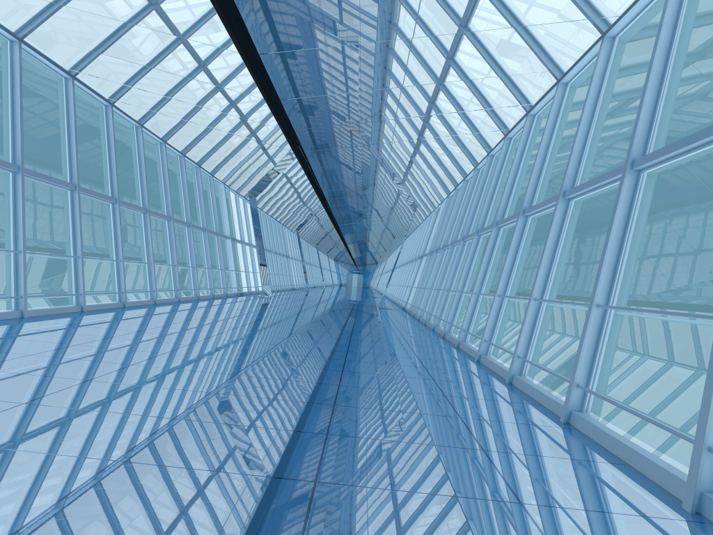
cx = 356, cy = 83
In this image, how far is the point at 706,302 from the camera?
102 ft

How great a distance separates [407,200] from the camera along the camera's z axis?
2342 cm

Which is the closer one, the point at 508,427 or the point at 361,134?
the point at 508,427

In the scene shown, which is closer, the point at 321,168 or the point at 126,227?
the point at 321,168

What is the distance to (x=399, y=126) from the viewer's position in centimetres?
1180

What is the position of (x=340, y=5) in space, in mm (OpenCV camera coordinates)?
(-170, -849, 6380)

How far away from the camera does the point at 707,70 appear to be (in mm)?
39751

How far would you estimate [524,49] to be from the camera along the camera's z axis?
8.35m

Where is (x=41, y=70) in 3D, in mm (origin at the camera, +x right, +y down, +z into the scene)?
(-21354, -928, 39954)

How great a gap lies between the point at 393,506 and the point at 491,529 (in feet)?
1.45

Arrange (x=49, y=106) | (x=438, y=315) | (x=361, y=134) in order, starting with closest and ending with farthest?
(x=361, y=134)
(x=438, y=315)
(x=49, y=106)

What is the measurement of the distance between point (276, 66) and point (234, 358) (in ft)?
11.7

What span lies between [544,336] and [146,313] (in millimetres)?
15077

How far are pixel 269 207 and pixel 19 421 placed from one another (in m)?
28.1

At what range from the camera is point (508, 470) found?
3.40 metres

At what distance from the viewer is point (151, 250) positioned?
591 inches

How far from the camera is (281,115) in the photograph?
35.4 feet

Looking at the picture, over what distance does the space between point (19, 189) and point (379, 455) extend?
326 inches

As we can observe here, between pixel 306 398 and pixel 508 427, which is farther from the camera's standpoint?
pixel 306 398

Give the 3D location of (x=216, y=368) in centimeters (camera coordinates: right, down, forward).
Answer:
(-141, 288, 595)

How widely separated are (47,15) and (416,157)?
9332 millimetres

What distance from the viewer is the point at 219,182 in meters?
25.0

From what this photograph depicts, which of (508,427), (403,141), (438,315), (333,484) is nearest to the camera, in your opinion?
(333,484)
